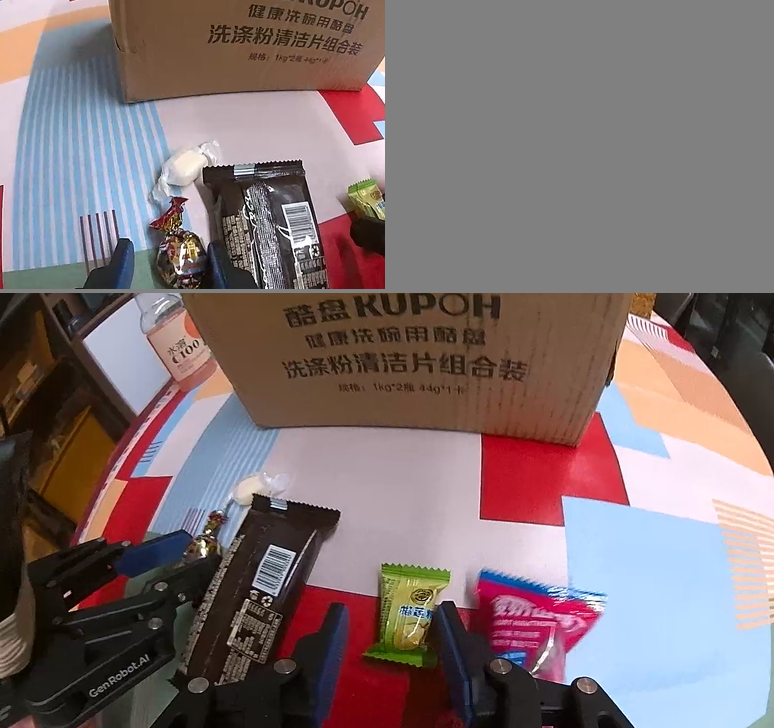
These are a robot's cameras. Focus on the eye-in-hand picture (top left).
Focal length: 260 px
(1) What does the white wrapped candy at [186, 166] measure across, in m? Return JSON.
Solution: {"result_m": 0.020}
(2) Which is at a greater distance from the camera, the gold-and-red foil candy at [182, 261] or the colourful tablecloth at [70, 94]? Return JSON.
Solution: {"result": "colourful tablecloth"}
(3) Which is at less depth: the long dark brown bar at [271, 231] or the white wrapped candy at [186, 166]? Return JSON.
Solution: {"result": "long dark brown bar"}
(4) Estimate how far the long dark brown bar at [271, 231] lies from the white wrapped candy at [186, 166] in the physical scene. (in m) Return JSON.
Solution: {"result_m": 0.058}
